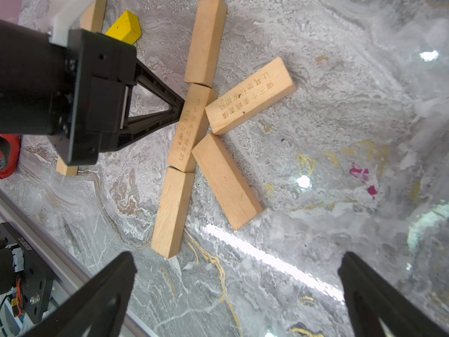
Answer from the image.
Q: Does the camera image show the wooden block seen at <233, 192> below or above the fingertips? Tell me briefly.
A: The wooden block seen at <233, 192> appears above the fingertips in the camera image.
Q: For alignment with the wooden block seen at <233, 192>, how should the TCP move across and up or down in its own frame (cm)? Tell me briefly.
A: Shift 0.2 cm to the left and 2.0 cm down.
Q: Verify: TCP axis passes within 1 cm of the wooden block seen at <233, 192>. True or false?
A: false
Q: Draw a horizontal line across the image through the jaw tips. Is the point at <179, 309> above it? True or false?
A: False.
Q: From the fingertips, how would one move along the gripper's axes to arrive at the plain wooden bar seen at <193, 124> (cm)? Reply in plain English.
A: 3.9 cm to the left, 1.6 cm up and 11.8 cm forward from the fingertips.
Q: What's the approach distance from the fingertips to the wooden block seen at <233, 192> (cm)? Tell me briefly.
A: 7.3 cm from the fingertips.
